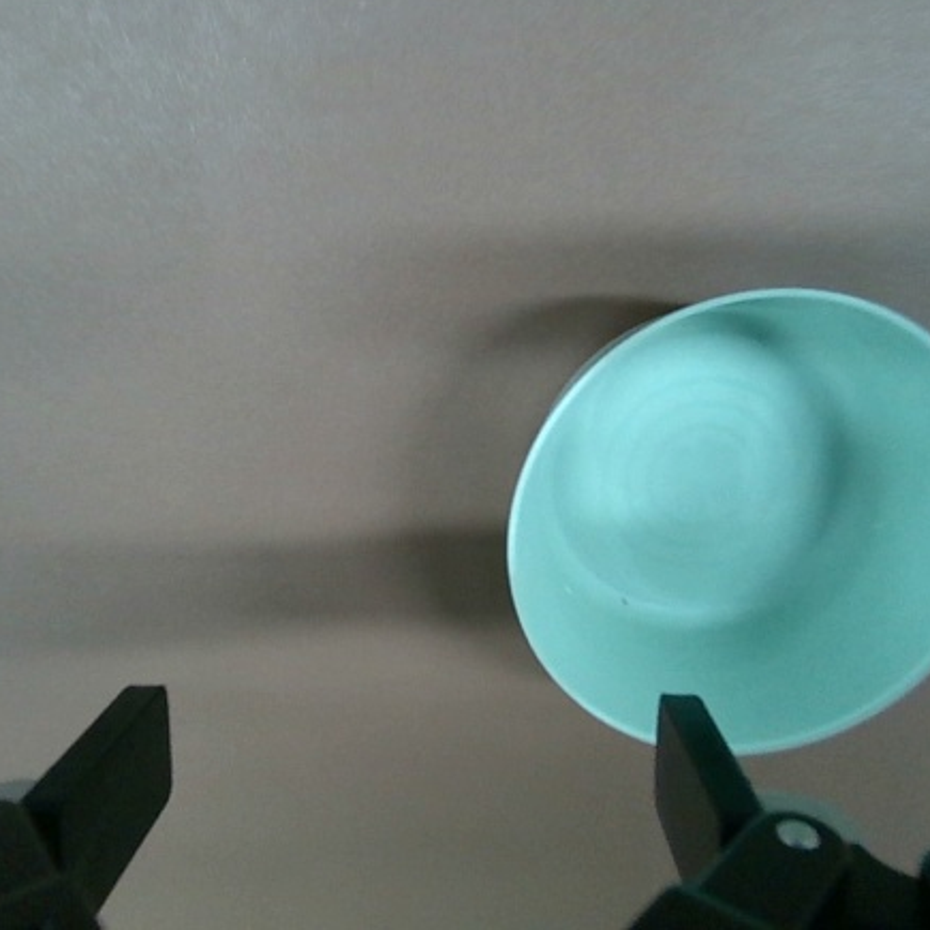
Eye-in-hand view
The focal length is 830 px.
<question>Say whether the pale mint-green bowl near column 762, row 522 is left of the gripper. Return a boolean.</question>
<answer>false</answer>
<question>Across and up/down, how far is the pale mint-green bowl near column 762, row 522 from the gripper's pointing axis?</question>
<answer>right by 96 millimetres, then up by 27 millimetres</answer>
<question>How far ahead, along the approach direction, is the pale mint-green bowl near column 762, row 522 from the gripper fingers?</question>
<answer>80 millimetres</answer>
